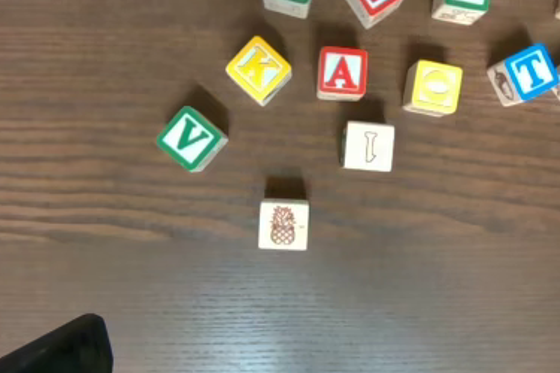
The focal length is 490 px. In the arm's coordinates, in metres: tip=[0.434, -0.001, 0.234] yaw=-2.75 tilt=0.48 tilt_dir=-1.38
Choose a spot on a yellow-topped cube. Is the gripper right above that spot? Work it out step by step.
Yellow-topped cube: pixel (433, 84)
Going straight down, the gripper lands at: (302, 231)
Error right in the image ≈ 0.082 m
Error up in the image ≈ 0.094 m
Image right, in the arm's axes = (cos(yaw), sin(yaw)) = (cos(-2.75), sin(-2.75)) = (-0.924, -0.382)
Image up, in the arm's axes = (-sin(yaw), cos(yaw)) = (0.382, -0.924)
Move = error right * image right + error up * image up = 0.082 * (-0.924, -0.382) + 0.094 * (0.382, -0.924) = (-0.040, -0.118) m
New position = tip + move = (0.434, -0.001) + (-0.040, -0.118) = (0.394, -0.119) m
Distance to move = sqrt((-0.040)^2 + (-0.118)^2) = 0.125 m
Lined up (within 0.02 m)? 0.125 >= 0.02, so no
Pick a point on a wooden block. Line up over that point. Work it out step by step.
Wooden block: pixel (257, 69)
Going straight down, the gripper lands at: (302, 231)
Error right in the image ≈ -0.030 m
Error up in the image ≈ 0.101 m
Image right, in the arm's axes = (cos(yaw), sin(yaw)) = (cos(-2.75), sin(-2.75)) = (-0.924, -0.382)
Image up, in the arm's axes = (-sin(yaw), cos(yaw)) = (0.382, -0.924)
Move = error right * image right + error up * image up = -0.030 * (-0.924, -0.382) + 0.101 * (0.382, -0.924) = (0.066, -0.082) m
New position = tip + move = (0.434, -0.001) + (0.066, -0.082) = (0.500, -0.083) m
Distance to move = sqrt(0.066^2 + (-0.082)^2) = 0.105 m
Lined up before the move (within 0.02 m)? 0.105 >= 0.02, so no
